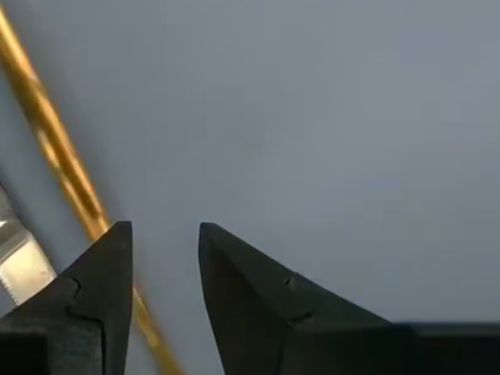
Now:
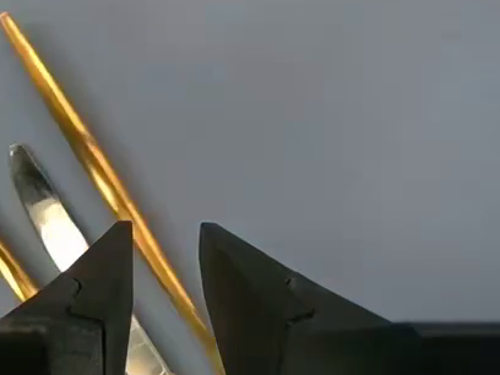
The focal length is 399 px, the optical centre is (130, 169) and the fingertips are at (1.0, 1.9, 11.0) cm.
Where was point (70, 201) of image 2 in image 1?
[5, 173]
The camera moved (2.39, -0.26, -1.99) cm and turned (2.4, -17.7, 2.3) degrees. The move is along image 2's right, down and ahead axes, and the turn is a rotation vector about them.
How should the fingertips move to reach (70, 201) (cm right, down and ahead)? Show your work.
In image 1: (5, 173)
Lens distortion: small
Corrected for the turn = (5, 173) rotated by (-2.4, 17.7, -2.3) degrees = (133, 192)
Disparity in x = 133 - 70 = 63 px
Pixels from centre = 133 - 130 = 3 px
Depth = (focal length * move right - pixels from centre * move ahead) / disparity = (399 * 2.39 - 3 * (-1.99)) / 63 = (953.61 - (-5.97)) / 63 = 959.58 / 63 = 15.2 cm
Right of the camera = (x - centre x) * depth / focal length = (70 - 130) * 15.2 / 399 = -2.3 cm
Down from the camera = (y - centre y) * depth / focal length = (201 - 169) * 15.2 / 399 = 1.2 cm
Offset = (right, down, depth) - fingertips = (-2.3, 1.2, 15.2) - (1.0, 1.9, 11.0) = (-3.3, -0.7, 4.2) cm
If I closed now, would that point be between the fingertips? no
